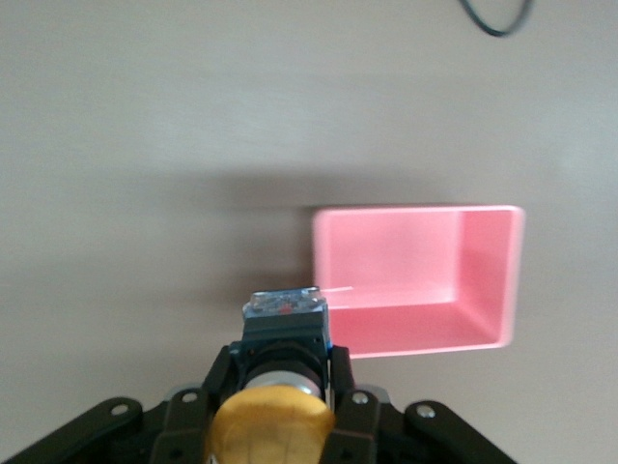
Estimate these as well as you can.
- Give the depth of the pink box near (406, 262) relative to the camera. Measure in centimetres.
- 33.6 cm
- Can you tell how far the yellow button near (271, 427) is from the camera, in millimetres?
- 101 mm
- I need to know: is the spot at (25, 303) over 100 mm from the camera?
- Yes
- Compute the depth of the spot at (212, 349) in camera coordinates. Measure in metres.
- 0.334 m
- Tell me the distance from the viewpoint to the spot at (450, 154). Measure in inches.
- 12.8 in
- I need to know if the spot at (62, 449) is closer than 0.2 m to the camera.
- Yes
